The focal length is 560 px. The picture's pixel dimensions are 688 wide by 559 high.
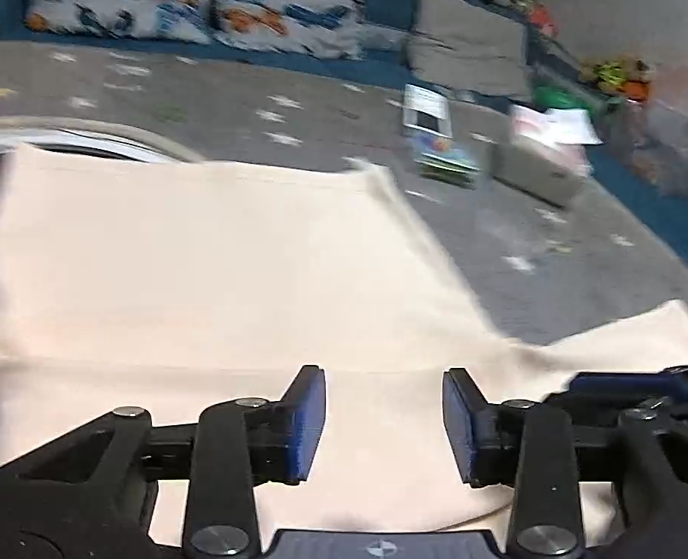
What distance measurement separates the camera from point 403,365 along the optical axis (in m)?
0.28

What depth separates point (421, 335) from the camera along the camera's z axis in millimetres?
305

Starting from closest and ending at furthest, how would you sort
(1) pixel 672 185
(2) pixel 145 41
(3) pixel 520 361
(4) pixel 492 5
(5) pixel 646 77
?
(3) pixel 520 361 → (2) pixel 145 41 → (1) pixel 672 185 → (5) pixel 646 77 → (4) pixel 492 5

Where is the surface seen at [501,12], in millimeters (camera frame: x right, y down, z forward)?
(739, -1268, 2371)

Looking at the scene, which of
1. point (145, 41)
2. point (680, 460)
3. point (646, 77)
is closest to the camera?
point (680, 460)

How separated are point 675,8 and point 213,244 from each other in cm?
256.4

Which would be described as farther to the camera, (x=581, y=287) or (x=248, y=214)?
(x=581, y=287)

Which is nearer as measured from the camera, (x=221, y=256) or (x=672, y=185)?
(x=221, y=256)

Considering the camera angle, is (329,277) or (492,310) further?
(492,310)

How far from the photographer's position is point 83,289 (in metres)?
0.26

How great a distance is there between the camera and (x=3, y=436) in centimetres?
18.3

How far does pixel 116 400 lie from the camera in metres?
0.21

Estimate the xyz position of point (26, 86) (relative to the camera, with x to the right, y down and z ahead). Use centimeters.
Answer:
(-28.0, -16.2, 41.0)

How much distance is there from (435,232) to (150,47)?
4.612 feet

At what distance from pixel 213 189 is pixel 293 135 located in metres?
0.14

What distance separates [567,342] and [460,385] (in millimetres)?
239

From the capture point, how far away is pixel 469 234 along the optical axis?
436 mm

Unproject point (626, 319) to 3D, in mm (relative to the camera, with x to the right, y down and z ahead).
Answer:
(217, 33, 392)

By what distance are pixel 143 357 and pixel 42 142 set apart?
0.22 meters

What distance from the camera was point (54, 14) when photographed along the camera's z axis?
1.38m

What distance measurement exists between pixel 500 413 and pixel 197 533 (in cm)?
6.5

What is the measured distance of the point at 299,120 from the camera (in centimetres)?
51.7

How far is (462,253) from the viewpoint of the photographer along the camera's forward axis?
408mm
